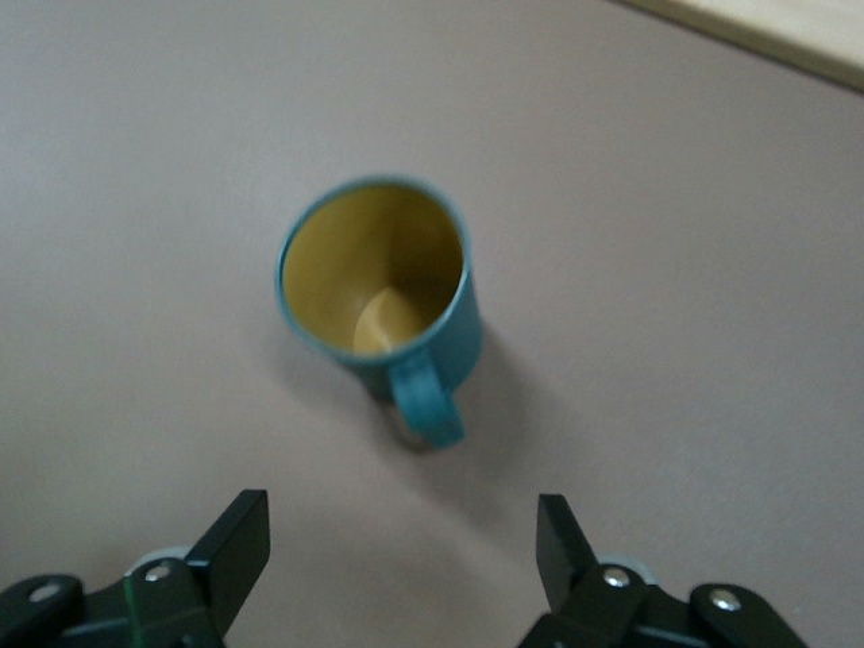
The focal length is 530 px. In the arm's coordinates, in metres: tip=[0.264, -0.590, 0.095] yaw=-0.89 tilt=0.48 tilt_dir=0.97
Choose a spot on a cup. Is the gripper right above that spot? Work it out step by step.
Cup: at (373, 269)
Where the gripper would land: (449, 530)
Error right in the image ≈ -0.033 m
Error up in the image ≈ 0.134 m
Image right, in the arm's axes = (cos(yaw), sin(yaw)) = (cos(-0.89), sin(-0.89)) = (0.629, -0.777)
Image up, in the arm's axes = (-sin(yaw), cos(yaw)) = (0.777, 0.629)
Move = error right · image right + error up · image up = -0.033 · (0.629, -0.777) + 0.134 · (0.777, 0.629) = (0.083, 0.110) m
New position = tip + move = (0.264, -0.590) + (0.083, 0.110) = (0.347, -0.480) m
Distance to move = √(0.083² + 0.110²) = 0.138 m
Lined up (within 0.02 m)? 0.138 ≥ 0.02, so no
